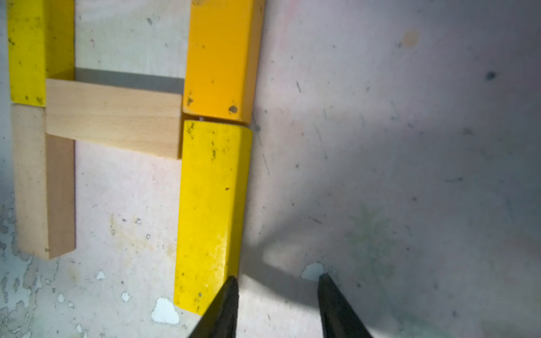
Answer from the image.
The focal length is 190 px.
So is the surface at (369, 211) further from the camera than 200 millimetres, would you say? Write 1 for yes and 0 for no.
0
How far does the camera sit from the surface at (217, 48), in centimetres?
8.4 centimetres
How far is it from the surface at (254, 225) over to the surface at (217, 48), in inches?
3.2 inches
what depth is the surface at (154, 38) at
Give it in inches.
4.2 inches
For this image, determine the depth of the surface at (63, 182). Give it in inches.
4.9 inches
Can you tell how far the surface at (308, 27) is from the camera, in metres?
0.088 metres
